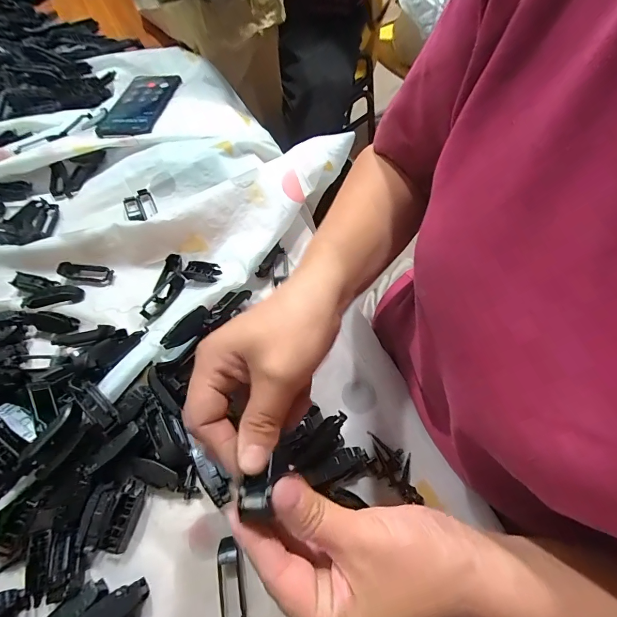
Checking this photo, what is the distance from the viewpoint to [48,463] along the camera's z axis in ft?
0.928

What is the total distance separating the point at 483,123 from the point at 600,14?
0.053 meters

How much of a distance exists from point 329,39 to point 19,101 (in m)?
0.578

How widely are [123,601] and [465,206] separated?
0.339 meters

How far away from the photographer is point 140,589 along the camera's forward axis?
0.260m

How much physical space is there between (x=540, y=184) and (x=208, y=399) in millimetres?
187

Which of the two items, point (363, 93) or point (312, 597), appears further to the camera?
point (363, 93)

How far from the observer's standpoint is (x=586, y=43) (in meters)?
0.146

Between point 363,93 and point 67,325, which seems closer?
point 67,325

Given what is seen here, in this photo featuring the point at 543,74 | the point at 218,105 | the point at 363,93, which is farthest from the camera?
the point at 363,93

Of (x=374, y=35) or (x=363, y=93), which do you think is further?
(x=363, y=93)

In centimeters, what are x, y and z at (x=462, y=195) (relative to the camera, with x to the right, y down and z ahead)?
(8.4, -6.1, 19.7)

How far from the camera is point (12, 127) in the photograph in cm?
48.8

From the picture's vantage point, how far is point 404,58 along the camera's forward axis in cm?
104.2

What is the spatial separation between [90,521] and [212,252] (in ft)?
0.856

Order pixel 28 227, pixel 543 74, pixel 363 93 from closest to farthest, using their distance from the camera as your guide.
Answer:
pixel 543 74
pixel 28 227
pixel 363 93

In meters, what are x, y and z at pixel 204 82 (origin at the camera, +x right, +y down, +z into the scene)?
(-0.154, -0.335, 0.540)

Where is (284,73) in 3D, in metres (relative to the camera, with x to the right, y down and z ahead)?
(-0.047, -0.465, 0.719)

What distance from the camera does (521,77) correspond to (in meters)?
0.166

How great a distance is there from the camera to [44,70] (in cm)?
52.0

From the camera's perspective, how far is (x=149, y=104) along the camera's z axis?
1.672 feet

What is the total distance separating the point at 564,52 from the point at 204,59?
566 millimetres

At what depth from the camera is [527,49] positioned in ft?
0.535
